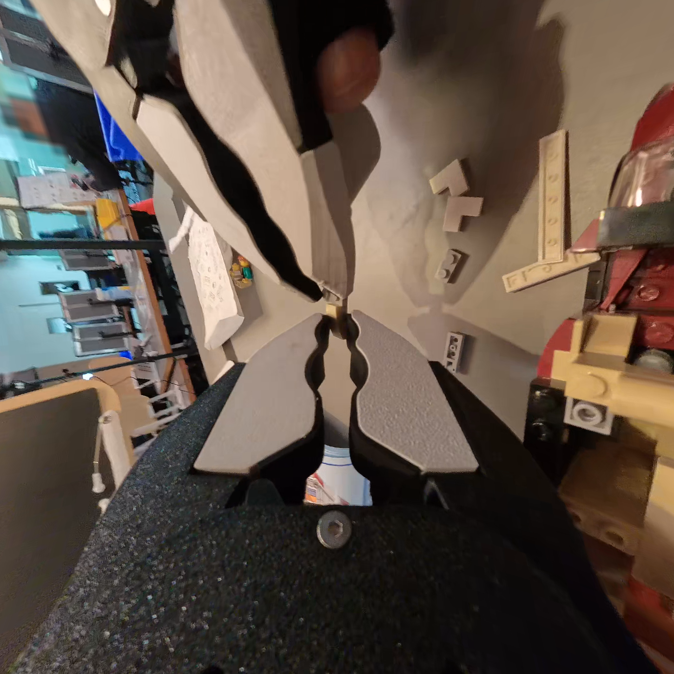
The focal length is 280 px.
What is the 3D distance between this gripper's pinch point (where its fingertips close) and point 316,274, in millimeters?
41

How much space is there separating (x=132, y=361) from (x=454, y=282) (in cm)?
166.8

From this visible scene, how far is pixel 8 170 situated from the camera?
455.2 centimetres

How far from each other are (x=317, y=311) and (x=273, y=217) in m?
0.151

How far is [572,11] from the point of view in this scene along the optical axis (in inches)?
3.92

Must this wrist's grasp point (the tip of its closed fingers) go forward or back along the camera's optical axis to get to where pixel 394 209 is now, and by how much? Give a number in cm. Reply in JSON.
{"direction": "forward", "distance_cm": 2.6}

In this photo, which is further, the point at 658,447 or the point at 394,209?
the point at 394,209

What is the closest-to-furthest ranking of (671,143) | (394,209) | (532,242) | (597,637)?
(597,637), (671,143), (532,242), (394,209)

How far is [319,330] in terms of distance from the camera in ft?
0.371

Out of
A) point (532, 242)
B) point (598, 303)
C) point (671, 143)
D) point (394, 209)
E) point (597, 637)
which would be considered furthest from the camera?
point (394, 209)

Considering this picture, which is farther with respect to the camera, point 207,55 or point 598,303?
point 598,303

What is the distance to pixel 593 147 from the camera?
102mm

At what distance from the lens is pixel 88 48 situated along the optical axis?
88 mm

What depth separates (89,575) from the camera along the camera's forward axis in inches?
1.86

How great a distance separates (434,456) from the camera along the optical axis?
6.6 centimetres

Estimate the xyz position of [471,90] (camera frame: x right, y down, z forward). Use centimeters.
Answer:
(6.1, -11.1, 12.7)

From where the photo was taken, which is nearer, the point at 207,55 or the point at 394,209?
the point at 207,55

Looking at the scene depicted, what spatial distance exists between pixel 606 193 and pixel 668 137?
0.043 meters

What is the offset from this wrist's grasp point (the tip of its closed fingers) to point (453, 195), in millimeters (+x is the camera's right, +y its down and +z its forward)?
(58, -60, -5)

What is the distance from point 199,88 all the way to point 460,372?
0.159m

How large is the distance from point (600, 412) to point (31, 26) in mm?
2075

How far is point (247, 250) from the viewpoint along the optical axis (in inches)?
4.67

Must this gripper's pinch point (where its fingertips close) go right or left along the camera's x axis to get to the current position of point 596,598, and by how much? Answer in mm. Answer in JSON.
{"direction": "right", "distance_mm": 42}

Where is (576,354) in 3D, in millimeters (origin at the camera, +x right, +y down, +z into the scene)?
(60, 4, 70)

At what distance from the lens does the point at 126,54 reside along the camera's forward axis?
3.37 inches

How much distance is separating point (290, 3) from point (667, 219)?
0.287 feet

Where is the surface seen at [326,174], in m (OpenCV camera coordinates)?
(-0.003, -0.047, 0.083)
